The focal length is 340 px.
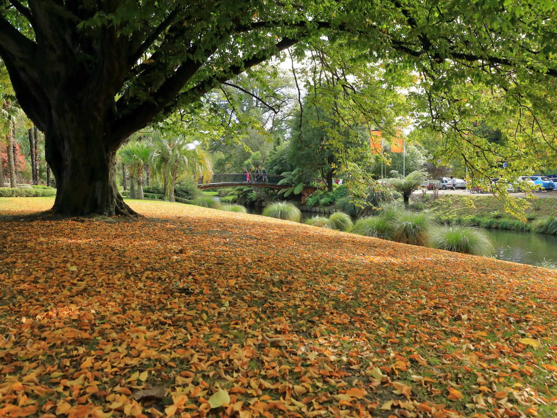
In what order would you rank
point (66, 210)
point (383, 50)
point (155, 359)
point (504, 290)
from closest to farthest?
point (155, 359)
point (504, 290)
point (383, 50)
point (66, 210)

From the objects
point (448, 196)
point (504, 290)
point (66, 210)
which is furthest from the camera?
point (448, 196)

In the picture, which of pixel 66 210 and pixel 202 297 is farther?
pixel 66 210

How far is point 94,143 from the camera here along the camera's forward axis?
7501 millimetres

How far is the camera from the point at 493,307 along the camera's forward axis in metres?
3.82

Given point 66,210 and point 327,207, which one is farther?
point 327,207

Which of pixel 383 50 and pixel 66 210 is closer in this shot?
pixel 383 50

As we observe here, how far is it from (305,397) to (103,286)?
8.26 feet

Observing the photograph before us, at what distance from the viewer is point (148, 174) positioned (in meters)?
25.5

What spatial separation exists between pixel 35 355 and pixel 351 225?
1335cm

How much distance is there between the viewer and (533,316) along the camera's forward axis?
359cm

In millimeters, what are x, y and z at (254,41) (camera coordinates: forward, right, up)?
(5697, -393, 2784)

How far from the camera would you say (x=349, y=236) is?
30.7ft

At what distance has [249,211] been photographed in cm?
2880

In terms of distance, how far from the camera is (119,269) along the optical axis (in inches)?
164

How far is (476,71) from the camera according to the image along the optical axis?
199 inches

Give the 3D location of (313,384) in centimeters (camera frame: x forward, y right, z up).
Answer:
(223, 23, -115)

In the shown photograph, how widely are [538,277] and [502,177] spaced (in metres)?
2.62

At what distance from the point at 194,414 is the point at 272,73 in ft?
30.1

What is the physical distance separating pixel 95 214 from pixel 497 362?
7788 mm

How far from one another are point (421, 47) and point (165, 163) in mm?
16679

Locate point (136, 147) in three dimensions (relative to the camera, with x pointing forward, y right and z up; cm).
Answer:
(2001, -824, 359)

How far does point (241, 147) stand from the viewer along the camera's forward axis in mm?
44383
